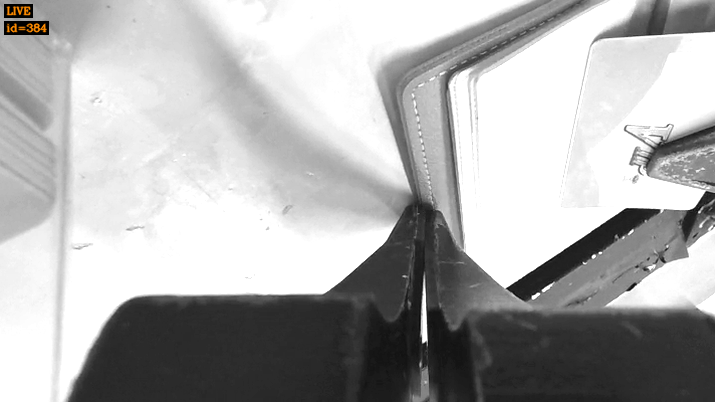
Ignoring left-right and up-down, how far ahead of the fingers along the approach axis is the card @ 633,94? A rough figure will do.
The approach depth from the fingertips to the card @ 633,94 is about 0.02 m.

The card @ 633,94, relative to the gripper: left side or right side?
Compared with the jaws, the card @ 633,94 is off to the right.

